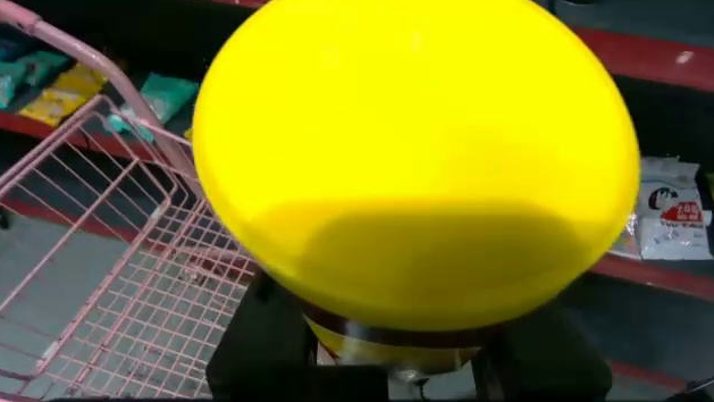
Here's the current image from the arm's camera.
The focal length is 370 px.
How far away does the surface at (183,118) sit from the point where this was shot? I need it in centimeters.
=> Maybe 86.6 cm.
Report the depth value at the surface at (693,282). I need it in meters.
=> It's roughly 0.723 m from the lens.
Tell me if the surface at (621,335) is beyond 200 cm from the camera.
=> nope
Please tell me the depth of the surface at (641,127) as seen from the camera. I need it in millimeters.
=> About 827 mm.
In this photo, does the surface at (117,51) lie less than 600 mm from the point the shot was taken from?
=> nope
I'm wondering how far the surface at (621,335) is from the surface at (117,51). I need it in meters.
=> About 1.607 m apart.
